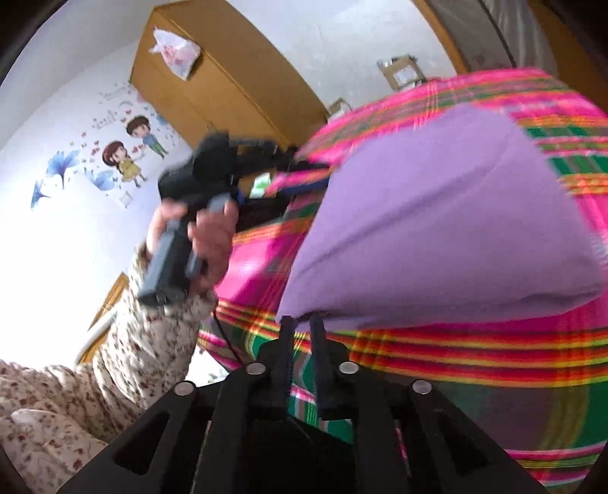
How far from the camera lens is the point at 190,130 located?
4.588 feet

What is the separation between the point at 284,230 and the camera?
14.30 inches

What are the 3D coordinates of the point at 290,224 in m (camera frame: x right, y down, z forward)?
(-0.020, -0.058, 0.366)

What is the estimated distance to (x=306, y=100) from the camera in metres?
1.306

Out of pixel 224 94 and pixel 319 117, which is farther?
pixel 319 117

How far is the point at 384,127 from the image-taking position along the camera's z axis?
40.8 centimetres

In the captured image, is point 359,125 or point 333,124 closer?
point 359,125

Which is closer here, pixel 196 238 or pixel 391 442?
pixel 391 442

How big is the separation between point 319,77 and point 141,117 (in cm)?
140.9

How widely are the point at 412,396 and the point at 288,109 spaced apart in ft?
4.900

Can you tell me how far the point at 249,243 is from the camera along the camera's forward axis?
422 millimetres

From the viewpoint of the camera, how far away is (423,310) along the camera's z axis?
0.407 feet

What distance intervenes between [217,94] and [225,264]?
1.340 meters

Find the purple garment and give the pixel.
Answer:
[437, 228]

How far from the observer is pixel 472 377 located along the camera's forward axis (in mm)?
93

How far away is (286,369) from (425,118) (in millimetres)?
459

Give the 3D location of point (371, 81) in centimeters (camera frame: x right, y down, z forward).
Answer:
(43.0, -113.7, 111.3)

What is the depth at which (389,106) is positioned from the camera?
49.1cm
